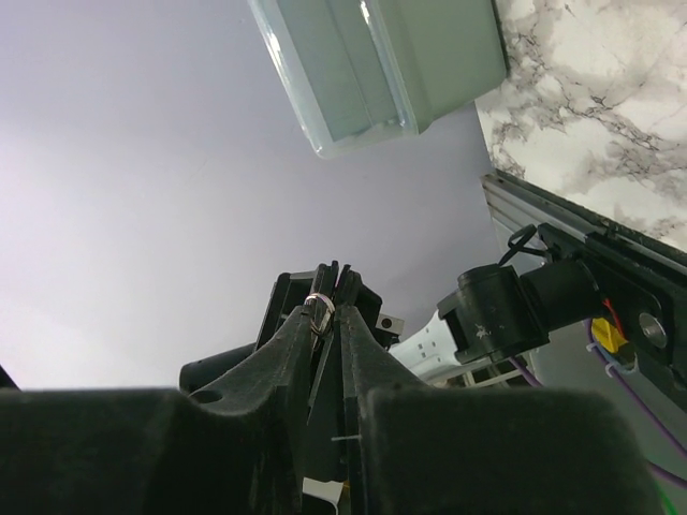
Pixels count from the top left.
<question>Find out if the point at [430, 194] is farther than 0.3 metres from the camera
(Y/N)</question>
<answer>Y</answer>
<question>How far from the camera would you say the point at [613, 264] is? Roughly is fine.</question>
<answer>0.36 metres</answer>
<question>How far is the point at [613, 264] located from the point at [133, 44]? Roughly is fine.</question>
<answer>0.64 metres</answer>
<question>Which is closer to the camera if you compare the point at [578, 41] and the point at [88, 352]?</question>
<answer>The point at [578, 41]</answer>
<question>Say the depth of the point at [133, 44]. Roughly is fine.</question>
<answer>0.57 metres</answer>
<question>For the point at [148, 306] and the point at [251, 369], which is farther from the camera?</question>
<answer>The point at [148, 306]</answer>
